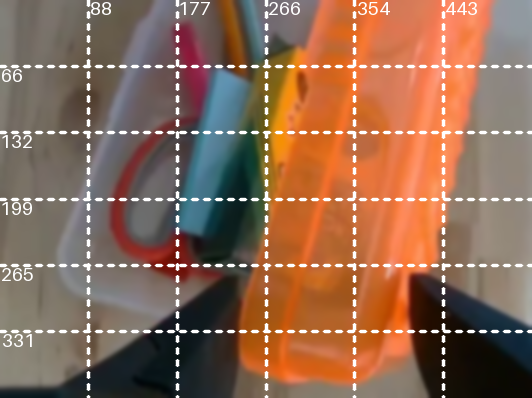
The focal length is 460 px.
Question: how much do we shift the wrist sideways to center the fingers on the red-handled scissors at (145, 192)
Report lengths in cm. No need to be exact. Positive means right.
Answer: -8

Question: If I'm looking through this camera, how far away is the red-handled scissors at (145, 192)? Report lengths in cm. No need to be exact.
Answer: 23

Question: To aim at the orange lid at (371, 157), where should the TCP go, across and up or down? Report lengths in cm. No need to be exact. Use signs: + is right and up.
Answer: (1, 3)

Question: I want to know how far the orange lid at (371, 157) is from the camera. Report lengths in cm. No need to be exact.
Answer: 10

